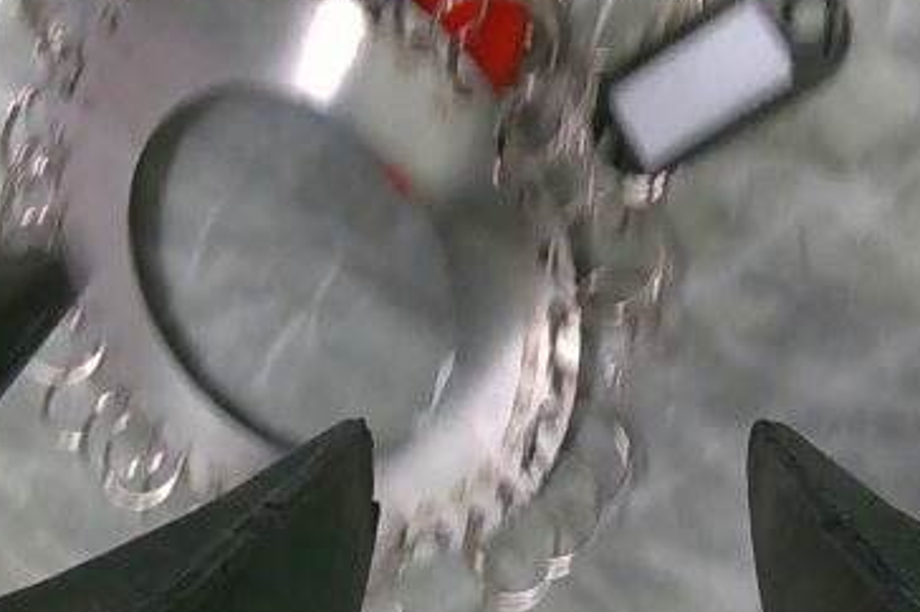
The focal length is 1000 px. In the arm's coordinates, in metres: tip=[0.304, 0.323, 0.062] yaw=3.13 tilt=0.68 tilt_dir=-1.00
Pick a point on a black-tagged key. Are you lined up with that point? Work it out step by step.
Black-tagged key: at (767, 41)
Going straight down, the gripper lands at: (667, 347)
Gap right in the image ≈ 0.016 m
Gap up in the image ≈ 0.056 m
Image right, in the arm's axes = (cos(yaw), sin(yaw)) = (cos(3.13), sin(3.13)) = (-1.000, 0.012)
Image up, in the arm's axes = (-sin(yaw), cos(yaw)) = (-0.012, -1.000)
Move = gap right * image right + gap up * image up = 0.016 * (-1.000, 0.012) + 0.056 * (-0.012, -1.000) = (-0.017, -0.056) m
New position = tip + move = (0.304, 0.323) + (-0.017, -0.056) = (0.287, 0.267) m
Distance to move = sqrt((-0.017)^2 + (-0.056)^2) = 0.059 m
Lined up (within 0.02 m)? 0.059 >= 0.02, so no
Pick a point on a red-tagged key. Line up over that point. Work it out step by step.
Red-tagged key: at (499, 36)
Going straight down, the gripper lands at: (667, 347)
Gap right in the image ≈ -0.032 m
Gap up in the image ≈ 0.057 m
Image right, in the arm's axes = (cos(yaw), sin(yaw)) = (cos(3.13), sin(3.13)) = (-1.000, 0.012)
Image up, in the arm's axes = (-sin(yaw), cos(yaw)) = (-0.012, -1.000)
Move = gap right * image right + gap up * image up = -0.032 * (-1.000, 0.012) + 0.057 * (-0.012, -1.000) = (0.031, -0.057) m
New position = tip + move = (0.304, 0.323) + (0.031, -0.057) = (0.335, 0.266) m
Distance to move = sqrt(0.031^2 + (-0.057)^2) = 0.065 m
Already lined up (within 0.02 m)? 0.065 >= 0.02, so no
